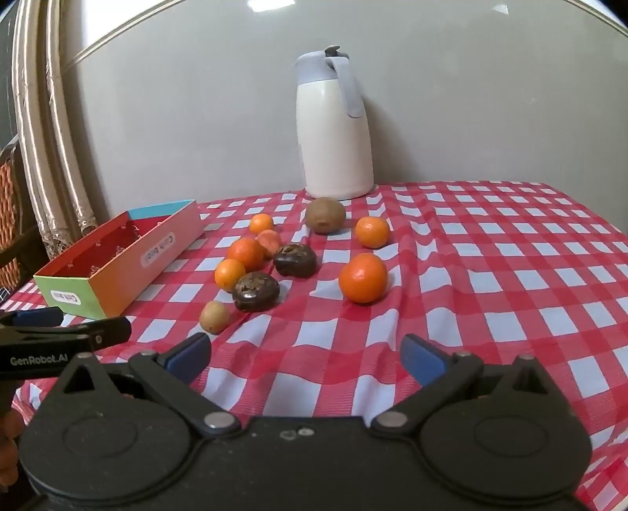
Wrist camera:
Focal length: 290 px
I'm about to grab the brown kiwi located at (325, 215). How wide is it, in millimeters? 51 mm
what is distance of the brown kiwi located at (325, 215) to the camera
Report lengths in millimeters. 350 mm
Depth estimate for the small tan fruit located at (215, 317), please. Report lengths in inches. 8.6 in
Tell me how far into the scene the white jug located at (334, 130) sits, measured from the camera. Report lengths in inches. 16.6 in
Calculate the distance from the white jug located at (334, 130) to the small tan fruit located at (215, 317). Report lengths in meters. 0.343 m
